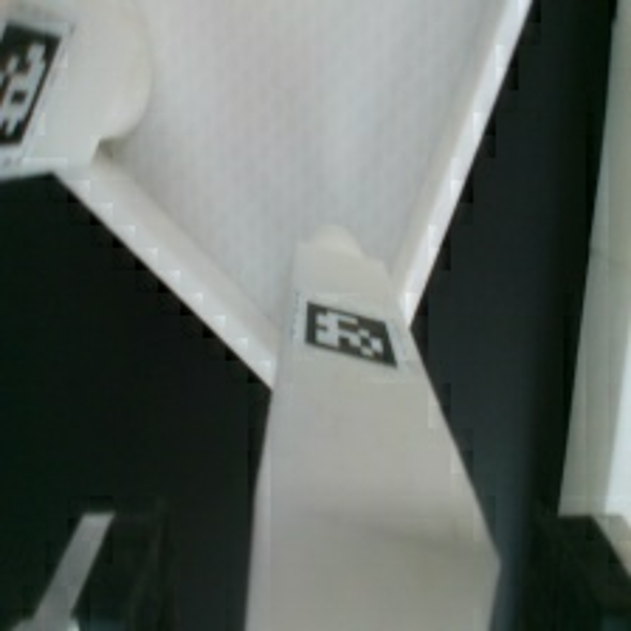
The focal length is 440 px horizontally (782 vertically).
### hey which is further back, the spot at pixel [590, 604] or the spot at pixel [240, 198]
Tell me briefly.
the spot at pixel [240, 198]

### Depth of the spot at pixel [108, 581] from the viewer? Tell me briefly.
Estimated at 7 cm.

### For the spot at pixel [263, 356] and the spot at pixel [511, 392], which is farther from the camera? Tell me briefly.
The spot at pixel [511, 392].

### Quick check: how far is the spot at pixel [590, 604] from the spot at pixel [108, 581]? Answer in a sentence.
It's about 8 cm.

